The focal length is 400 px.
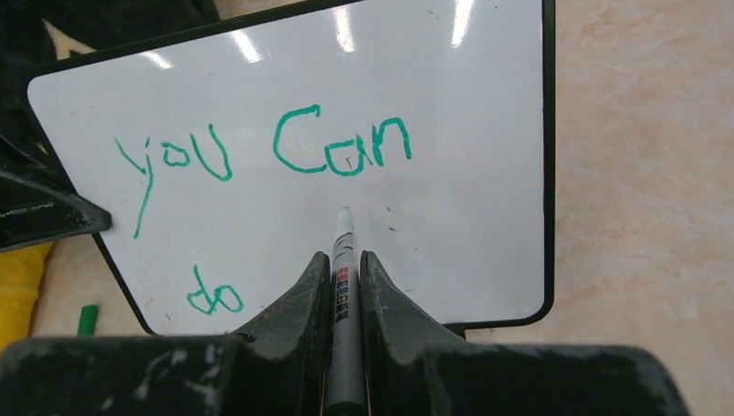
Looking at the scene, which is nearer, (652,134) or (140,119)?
(140,119)

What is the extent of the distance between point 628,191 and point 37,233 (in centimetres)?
44.1

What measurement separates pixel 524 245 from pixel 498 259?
0.017 metres

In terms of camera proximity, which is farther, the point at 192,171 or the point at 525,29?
the point at 192,171

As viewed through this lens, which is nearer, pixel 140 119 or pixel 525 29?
pixel 525 29

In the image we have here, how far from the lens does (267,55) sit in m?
0.207

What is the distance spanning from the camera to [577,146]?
352mm

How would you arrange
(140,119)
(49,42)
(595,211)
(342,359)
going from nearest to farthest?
(342,359)
(140,119)
(595,211)
(49,42)

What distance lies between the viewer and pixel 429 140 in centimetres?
21.9

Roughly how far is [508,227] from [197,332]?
0.241 meters

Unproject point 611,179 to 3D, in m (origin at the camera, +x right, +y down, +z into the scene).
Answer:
(0.203, -0.024, 0.334)

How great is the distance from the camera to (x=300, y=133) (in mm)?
226

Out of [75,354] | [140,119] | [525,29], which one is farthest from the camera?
[140,119]

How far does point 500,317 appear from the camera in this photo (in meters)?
0.265

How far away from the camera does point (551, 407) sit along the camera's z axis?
0.101 ft

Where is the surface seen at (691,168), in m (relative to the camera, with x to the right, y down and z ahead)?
(0.265, -0.032, 0.327)

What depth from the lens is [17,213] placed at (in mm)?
256

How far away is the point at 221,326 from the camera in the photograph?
304 millimetres

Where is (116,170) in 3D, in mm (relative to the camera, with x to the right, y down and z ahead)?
(-161, -24, 252)

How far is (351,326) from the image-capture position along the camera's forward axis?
0.337ft

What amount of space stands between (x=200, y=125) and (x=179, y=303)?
0.145 meters

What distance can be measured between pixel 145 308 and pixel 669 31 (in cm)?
53.7

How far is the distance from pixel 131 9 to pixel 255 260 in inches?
11.72
